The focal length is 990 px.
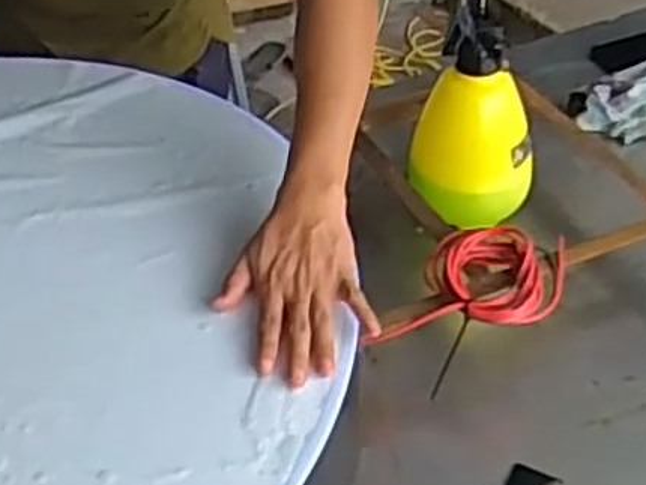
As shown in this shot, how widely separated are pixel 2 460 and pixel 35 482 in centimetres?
3.7

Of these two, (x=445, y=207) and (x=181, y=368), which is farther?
(x=445, y=207)

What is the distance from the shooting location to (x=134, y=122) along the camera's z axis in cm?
111.9

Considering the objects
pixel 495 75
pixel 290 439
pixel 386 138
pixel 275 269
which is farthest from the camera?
pixel 386 138

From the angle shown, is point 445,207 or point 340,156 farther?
point 445,207

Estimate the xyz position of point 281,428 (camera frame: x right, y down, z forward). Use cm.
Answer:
(-3.2, 14.2, 76.2)

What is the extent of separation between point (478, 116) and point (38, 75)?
52.7 cm

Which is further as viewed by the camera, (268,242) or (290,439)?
(268,242)

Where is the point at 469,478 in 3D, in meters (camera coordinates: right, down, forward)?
(0.133, 0.214, 0.915)

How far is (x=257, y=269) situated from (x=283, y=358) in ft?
0.304

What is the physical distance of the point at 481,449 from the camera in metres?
0.944

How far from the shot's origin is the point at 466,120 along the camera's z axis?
43.66 inches

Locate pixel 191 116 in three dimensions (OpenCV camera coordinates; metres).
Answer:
(-0.150, -0.144, 1.125)

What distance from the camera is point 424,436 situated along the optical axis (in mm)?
962

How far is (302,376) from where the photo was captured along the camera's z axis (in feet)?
2.621

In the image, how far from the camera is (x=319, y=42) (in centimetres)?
94.5

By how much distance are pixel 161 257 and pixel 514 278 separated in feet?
1.159

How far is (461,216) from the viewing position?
114.8 cm

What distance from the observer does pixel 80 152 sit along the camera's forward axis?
106.9 cm

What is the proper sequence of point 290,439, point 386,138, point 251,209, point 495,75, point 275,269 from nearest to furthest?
point 290,439 < point 275,269 < point 251,209 < point 495,75 < point 386,138

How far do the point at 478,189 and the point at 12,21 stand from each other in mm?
667

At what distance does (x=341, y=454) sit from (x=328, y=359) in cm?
17.2

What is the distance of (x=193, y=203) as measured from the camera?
976mm
